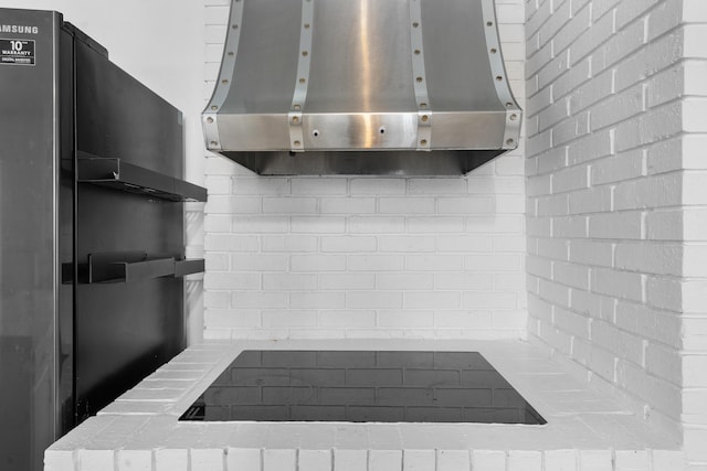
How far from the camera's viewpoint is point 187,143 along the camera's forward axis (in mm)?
1999

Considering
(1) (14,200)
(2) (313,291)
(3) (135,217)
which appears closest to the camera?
(1) (14,200)

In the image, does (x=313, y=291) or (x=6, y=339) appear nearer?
(x=6, y=339)

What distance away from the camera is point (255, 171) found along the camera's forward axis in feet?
6.19

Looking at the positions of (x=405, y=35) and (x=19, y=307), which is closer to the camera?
(x=19, y=307)

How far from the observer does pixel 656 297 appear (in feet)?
3.59

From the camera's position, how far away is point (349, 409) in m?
1.22

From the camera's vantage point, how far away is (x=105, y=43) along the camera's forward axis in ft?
6.53

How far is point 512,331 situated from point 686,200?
106 cm

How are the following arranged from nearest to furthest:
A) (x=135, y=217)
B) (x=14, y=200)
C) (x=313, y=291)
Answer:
(x=14, y=200), (x=135, y=217), (x=313, y=291)

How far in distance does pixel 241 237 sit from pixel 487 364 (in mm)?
1014

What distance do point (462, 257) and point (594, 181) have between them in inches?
26.3

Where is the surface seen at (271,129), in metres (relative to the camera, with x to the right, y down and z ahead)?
(-0.22, -0.28, 1.35)

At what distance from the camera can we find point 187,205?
78.4 inches

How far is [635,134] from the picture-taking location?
117 centimetres

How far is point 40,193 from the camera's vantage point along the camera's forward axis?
3.55ft

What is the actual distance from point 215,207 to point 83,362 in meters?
0.87

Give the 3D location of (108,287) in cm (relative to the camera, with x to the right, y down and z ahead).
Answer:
(-65, 14, 133)

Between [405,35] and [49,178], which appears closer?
[49,178]

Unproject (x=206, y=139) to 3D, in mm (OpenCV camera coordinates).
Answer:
(-402, -262, 1373)

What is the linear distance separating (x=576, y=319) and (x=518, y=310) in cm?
44

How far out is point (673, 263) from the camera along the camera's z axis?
1031 millimetres

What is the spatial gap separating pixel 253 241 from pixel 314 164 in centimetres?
38
